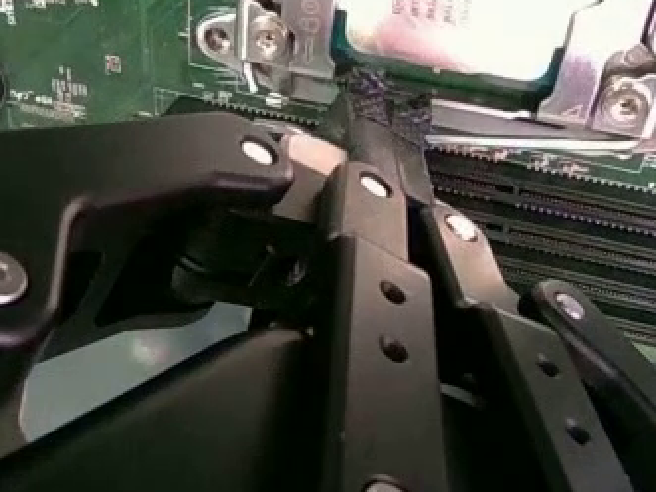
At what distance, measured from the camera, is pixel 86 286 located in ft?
0.31

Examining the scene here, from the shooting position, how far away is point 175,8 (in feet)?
0.53

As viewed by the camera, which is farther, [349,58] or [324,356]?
[349,58]

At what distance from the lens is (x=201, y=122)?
11.2 cm

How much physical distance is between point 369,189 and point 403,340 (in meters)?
0.04

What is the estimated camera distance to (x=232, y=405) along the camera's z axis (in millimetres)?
78

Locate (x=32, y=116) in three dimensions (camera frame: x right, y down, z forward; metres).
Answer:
(-0.072, -0.032, 0.189)

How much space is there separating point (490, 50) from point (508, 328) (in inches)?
2.49

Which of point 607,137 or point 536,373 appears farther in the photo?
point 607,137

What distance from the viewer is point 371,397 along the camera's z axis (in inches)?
2.97

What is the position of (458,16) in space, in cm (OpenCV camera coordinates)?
(2.4, -4.1, 14.0)

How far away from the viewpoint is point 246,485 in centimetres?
7.1

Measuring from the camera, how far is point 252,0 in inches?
5.88

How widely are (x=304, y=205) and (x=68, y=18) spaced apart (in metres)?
0.09

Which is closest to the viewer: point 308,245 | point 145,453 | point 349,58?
point 145,453

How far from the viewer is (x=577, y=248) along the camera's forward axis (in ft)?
0.56

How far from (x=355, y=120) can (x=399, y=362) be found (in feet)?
0.21

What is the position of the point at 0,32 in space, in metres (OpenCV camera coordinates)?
(-0.075, -0.049, 0.175)

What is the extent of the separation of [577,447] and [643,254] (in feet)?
0.31

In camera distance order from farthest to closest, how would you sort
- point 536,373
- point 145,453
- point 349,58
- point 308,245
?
1. point 349,58
2. point 308,245
3. point 536,373
4. point 145,453

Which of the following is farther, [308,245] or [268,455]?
[308,245]

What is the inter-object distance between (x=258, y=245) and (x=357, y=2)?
0.06m

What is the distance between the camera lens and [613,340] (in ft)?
0.38
